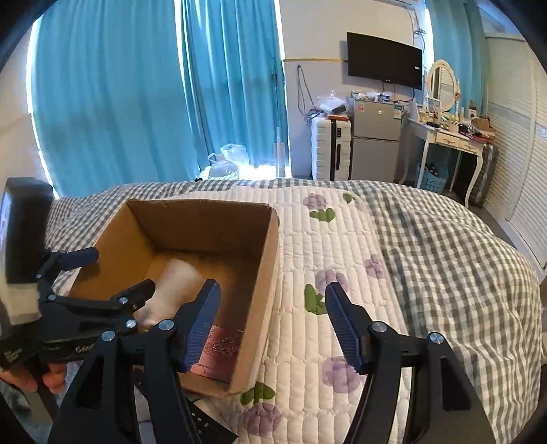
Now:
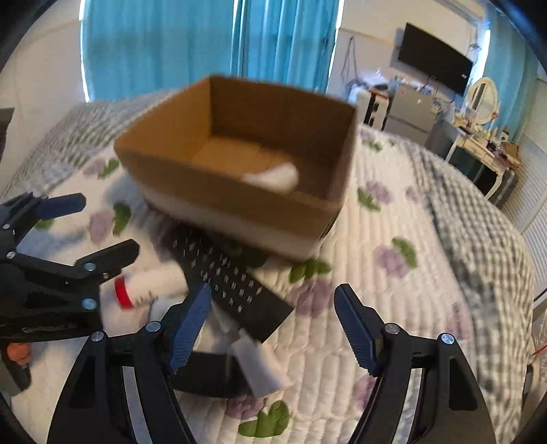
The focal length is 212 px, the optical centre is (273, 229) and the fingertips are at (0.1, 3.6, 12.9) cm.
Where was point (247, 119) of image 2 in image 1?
[178, 237]
